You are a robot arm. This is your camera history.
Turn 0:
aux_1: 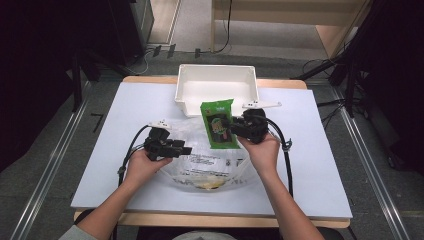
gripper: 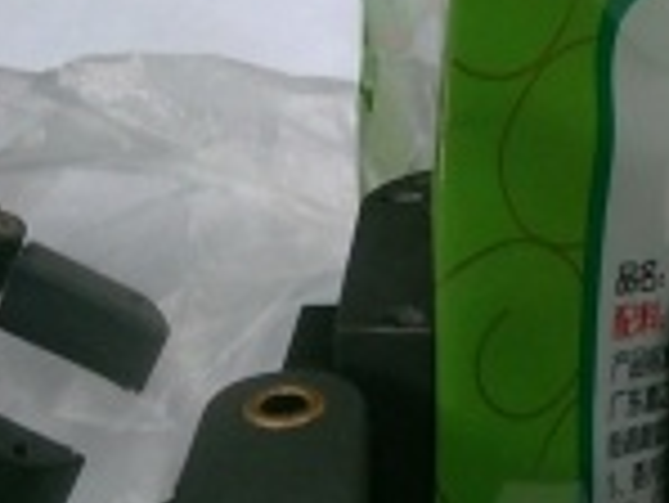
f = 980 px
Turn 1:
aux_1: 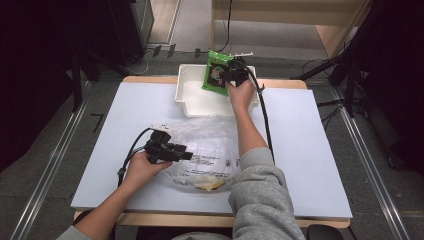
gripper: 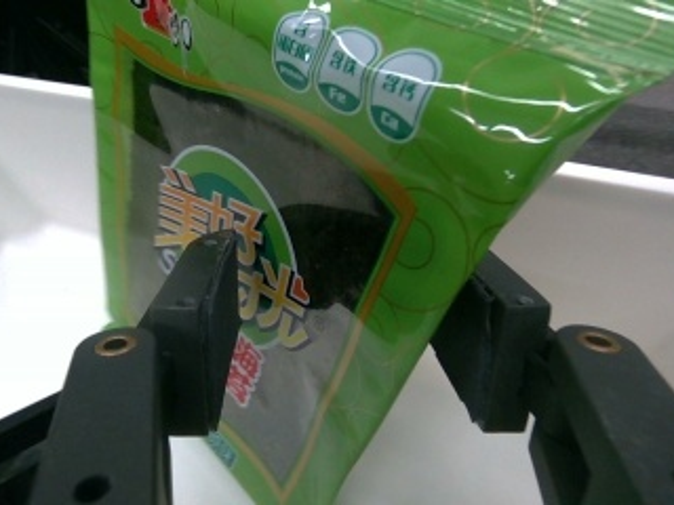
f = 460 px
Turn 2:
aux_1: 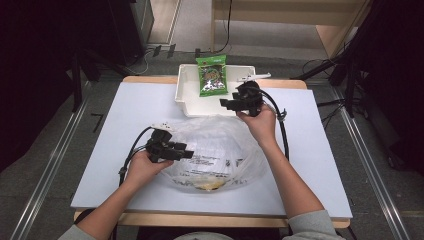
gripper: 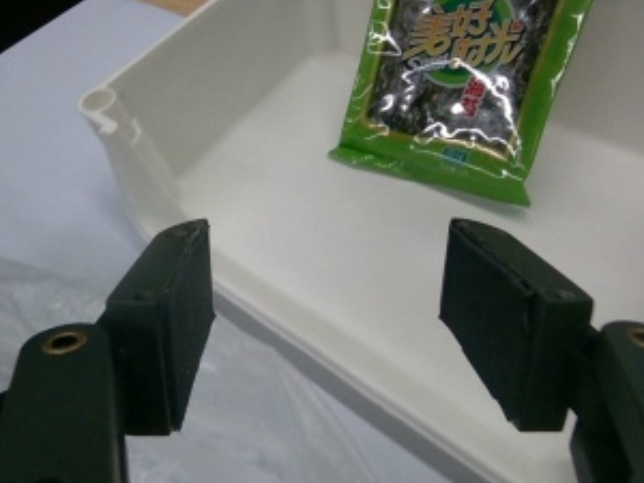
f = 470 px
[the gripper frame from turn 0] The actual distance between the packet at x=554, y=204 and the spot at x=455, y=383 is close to 1.7 centimeters.
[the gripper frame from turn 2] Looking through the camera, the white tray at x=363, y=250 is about 25.1 centimeters away.
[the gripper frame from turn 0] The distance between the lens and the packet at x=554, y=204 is 7.3 centimeters.
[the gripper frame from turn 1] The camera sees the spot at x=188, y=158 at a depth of 9.9 centimeters.
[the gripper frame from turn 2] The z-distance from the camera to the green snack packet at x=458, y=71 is 24.5 centimeters.
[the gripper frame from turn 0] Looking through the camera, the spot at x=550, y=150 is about 7.2 centimeters away.
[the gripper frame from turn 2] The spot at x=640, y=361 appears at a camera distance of 6.5 centimeters.
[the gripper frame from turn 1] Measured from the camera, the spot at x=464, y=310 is 8.7 centimeters away.
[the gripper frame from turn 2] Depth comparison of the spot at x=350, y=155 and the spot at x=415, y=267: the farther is the spot at x=350, y=155.
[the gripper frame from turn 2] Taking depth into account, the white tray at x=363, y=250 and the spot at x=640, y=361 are 18.7 centimeters apart.
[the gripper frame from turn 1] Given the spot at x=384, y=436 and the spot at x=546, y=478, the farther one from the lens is the spot at x=384, y=436.
